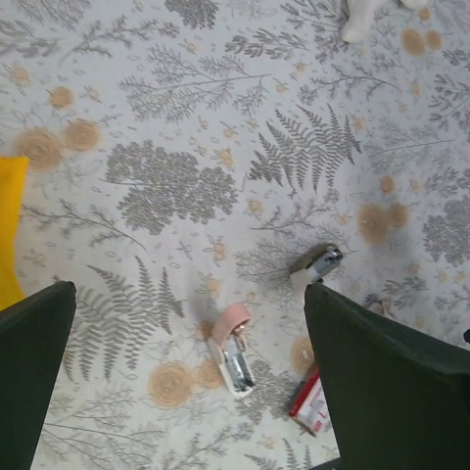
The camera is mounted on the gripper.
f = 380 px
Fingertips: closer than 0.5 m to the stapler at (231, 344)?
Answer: Yes
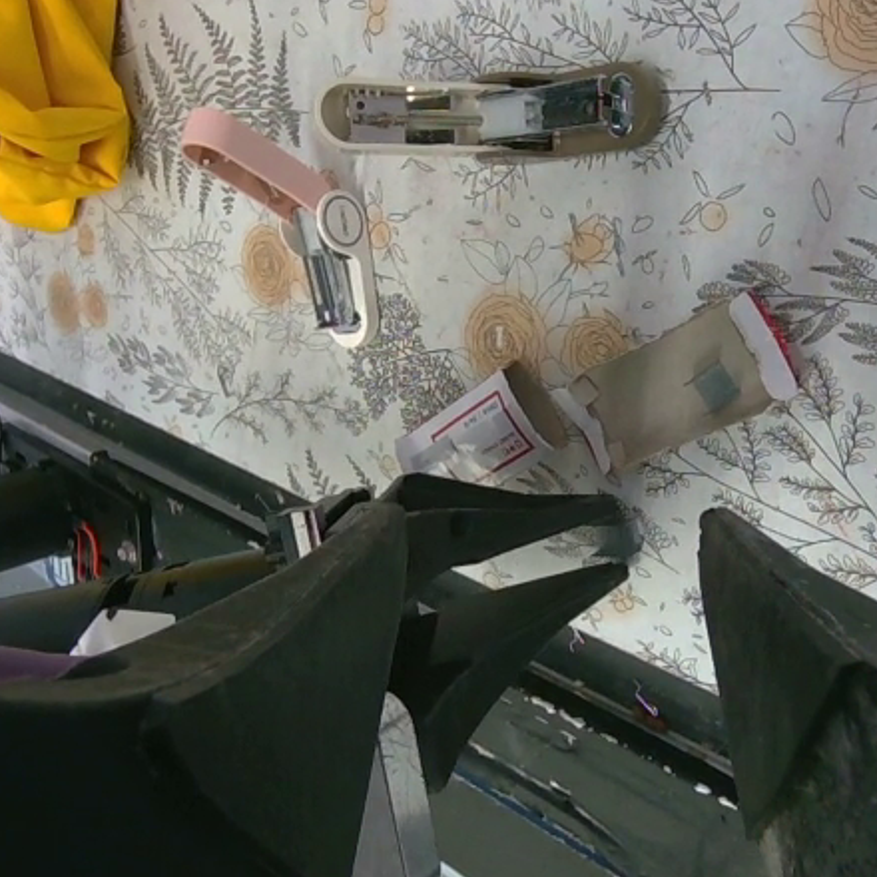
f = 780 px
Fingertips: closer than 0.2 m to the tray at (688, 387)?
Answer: Yes
